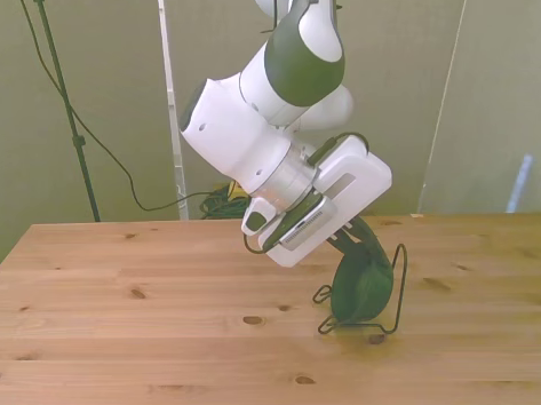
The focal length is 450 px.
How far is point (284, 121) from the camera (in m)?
0.583
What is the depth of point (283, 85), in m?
0.519
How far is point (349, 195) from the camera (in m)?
0.569
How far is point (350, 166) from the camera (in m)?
0.547
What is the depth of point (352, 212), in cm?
58.3
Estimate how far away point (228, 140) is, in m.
0.532
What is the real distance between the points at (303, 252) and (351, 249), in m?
0.066
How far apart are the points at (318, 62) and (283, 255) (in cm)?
26.0
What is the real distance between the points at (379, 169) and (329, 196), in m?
0.068
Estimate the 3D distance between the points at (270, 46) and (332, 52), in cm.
7.0
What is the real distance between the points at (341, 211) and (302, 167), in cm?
8.0
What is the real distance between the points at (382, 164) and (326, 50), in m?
0.150
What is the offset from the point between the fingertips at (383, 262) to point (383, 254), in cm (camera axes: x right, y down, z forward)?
-0.5, -1.1, -1.6
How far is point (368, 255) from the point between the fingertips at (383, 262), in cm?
2.9
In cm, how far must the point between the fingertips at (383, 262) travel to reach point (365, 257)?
3.3
